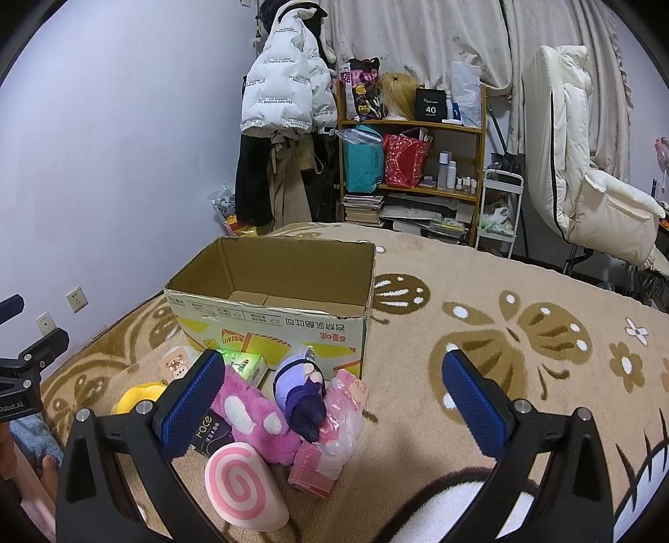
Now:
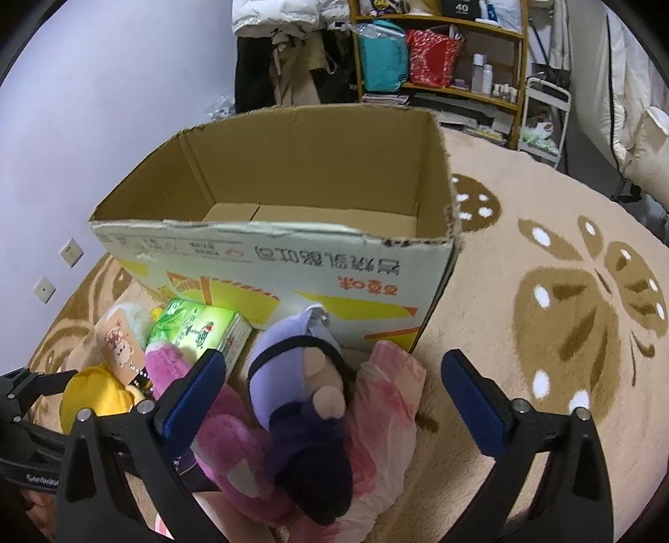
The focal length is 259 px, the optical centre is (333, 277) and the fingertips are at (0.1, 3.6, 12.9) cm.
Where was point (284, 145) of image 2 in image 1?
[288, 260]
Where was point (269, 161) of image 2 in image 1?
[277, 268]
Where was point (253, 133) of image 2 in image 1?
[269, 249]
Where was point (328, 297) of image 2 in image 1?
[314, 344]
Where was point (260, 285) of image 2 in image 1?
[282, 338]
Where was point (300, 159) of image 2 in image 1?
[297, 269]
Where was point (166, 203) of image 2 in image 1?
[207, 285]
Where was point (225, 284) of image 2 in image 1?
[262, 337]
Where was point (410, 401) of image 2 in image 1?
[358, 400]
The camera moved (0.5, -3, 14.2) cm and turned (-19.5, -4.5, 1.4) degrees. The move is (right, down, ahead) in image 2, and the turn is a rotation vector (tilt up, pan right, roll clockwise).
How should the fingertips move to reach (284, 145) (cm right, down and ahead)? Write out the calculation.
In image 1: (288, 260)
Lens distortion: too large to triangulate
Estimated depth ≈ 21.3 cm
Right of the camera ≈ -4.5 cm
Down from the camera ≈ -12.1 cm
Offset = (right, down, depth) - fingertips = (-4.5, -12.1, 21.3) - (0.1, 3.6, 12.9) = (-4.6, -15.7, 8.4) cm
Between the fingers? no
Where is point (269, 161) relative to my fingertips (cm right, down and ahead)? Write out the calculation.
In image 1: (277, 268)
Lens distortion: too large to triangulate
Estimated depth ≈ 22.8 cm
Right of the camera ≈ -6.2 cm
Down from the camera ≈ -11.3 cm
Offset = (right, down, depth) - fingertips = (-6.2, -11.3, 22.8) - (0.1, 3.6, 12.9) = (-6.3, -14.9, 9.9) cm
Between the fingers? no
